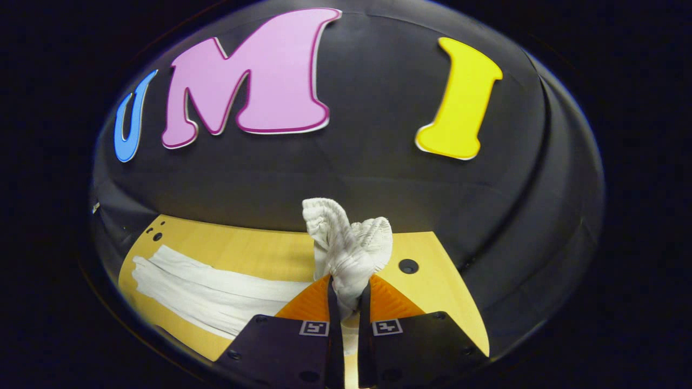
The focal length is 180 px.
The camera depth at the spot at pixel (486, 164) is 38 cm.
The depth of the spot at pixel (408, 102) is 27 cm.
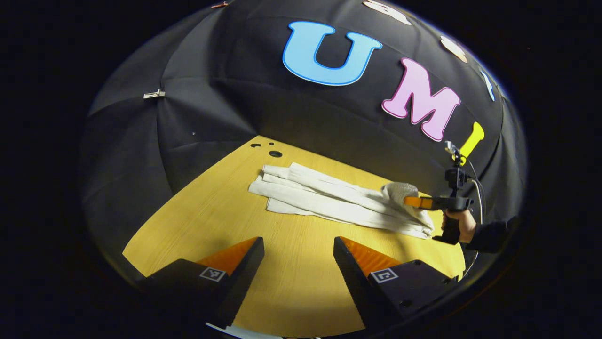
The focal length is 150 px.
The camera depth at the spot at pixel (359, 158) is 60 cm.
The depth of the spot at pixel (195, 111) is 47 cm.
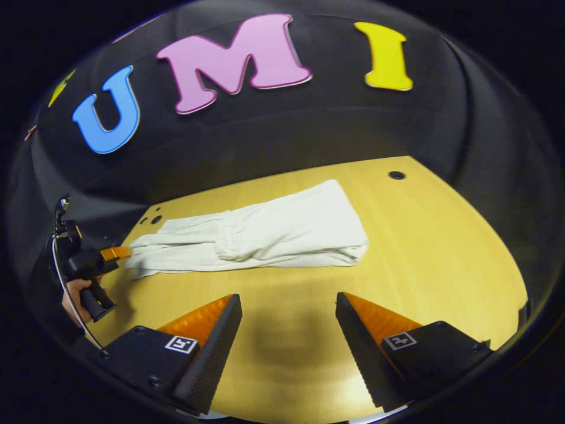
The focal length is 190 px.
The camera depth at the spot at pixel (326, 173) is 55 cm.
The depth of the spot at pixel (392, 191) is 42 cm.
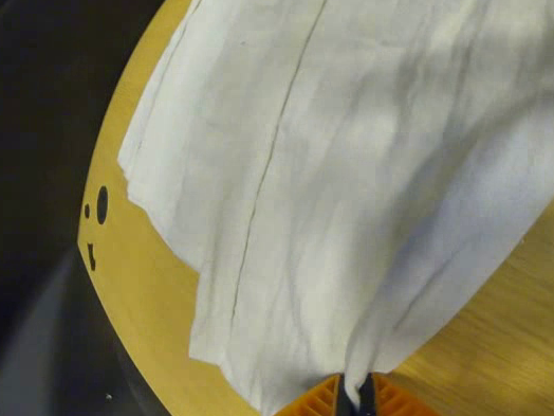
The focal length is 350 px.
The camera depth at the spot at pixel (255, 254) is 17 cm.
The depth of the spot at pixel (498, 320) is 9 cm.
